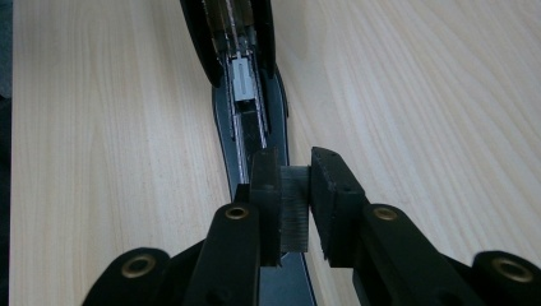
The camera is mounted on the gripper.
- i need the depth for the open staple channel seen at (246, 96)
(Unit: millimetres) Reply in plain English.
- From where the picture was taken, the open staple channel seen at (246, 96) is about 166 millimeters away.
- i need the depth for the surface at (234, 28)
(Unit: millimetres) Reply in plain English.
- From where the picture was taken, the surface at (234, 28) is about 163 millimeters away.
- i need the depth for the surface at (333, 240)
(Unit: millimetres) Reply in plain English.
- From where the picture was taken, the surface at (333, 240) is about 76 millimeters away.
